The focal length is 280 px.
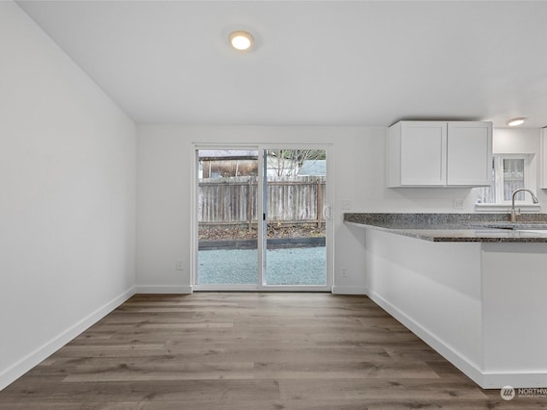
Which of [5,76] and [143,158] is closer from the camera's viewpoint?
[5,76]

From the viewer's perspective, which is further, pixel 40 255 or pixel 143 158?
pixel 143 158

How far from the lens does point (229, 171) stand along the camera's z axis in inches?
141

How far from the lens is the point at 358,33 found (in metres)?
1.88

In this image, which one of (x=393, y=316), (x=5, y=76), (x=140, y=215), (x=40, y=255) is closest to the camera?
(x=5, y=76)

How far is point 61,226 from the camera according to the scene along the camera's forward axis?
198 cm

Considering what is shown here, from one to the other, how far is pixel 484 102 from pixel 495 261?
2.01 metres

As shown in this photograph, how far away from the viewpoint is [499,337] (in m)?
1.67

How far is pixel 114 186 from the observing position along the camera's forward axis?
110 inches

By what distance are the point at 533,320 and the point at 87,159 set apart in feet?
11.0

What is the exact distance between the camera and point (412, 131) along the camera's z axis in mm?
3160

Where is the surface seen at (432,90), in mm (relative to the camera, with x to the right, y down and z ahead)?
(1472, -1059, 2622)

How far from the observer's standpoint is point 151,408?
142cm

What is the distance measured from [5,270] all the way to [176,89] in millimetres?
1886

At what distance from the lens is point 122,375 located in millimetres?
1683

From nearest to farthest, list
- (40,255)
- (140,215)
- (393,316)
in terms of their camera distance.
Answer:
(40,255) < (393,316) < (140,215)

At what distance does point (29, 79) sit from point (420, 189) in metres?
3.87

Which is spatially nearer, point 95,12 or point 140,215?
point 95,12

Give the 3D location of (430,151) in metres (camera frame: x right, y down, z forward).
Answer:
(1.76, -0.60, 3.17)

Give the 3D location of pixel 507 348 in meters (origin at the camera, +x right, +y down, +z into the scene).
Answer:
(1.36, 0.84, 1.66)

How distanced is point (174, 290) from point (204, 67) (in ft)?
8.27

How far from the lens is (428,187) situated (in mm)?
3302

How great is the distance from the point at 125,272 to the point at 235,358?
6.10ft
